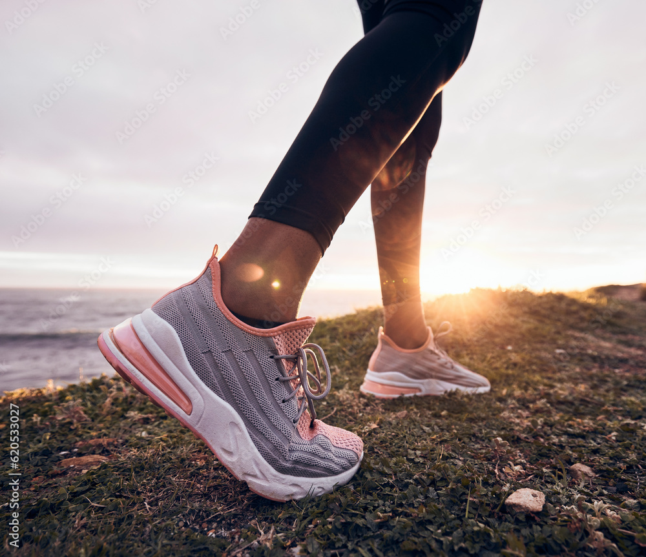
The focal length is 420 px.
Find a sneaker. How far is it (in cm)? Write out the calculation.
Pixel: (238, 389)
Endpoints: (145, 312), (348, 480)
Size in pixels = sqrt((348 - 145)**2 + (480 - 312)**2) = 264 px
Real size ~ 24.7 cm
Distance = focal length * real size / size in pixels = 420 * 24.7 / 264 = 39.3 cm
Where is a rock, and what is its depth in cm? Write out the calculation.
Pixel: (84, 461)
Endpoints: (61, 463), (107, 459)
Size in pixels = sqrt((107 - 61)**2 + (463 - 459)**2) = 46 px
Real size ~ 5.0 cm
Distance = focal length * real size / size in pixels = 420 * 5.0 / 46 = 45.7 cm
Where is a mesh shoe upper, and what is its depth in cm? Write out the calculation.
Pixel: (255, 379)
Endpoints: (179, 288), (334, 474)
Size in pixels = sqrt((334 - 179)**2 + (474 - 288)**2) = 242 px
Real size ~ 22.8 cm
Distance = focal length * real size / size in pixels = 420 * 22.8 / 242 = 39.6 cm
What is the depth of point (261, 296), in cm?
38.8
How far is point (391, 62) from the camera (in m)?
0.361
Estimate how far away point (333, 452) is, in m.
0.391
